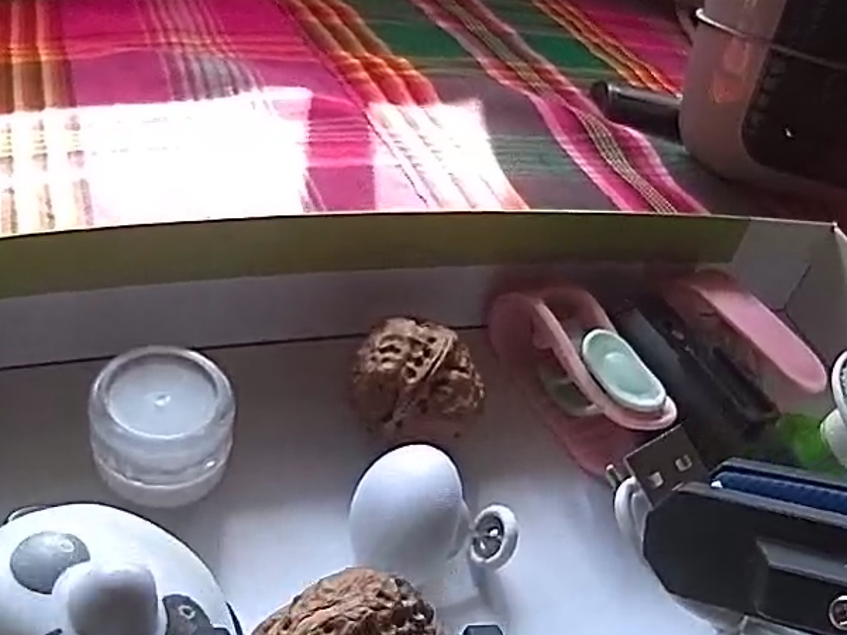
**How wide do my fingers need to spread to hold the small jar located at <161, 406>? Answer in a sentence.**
The estimated width of the small jar located at <161, 406> is 2.6 cm.

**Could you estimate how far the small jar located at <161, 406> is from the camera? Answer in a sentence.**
The distance from the camera to the small jar located at <161, 406> comes out to 15.5 cm.

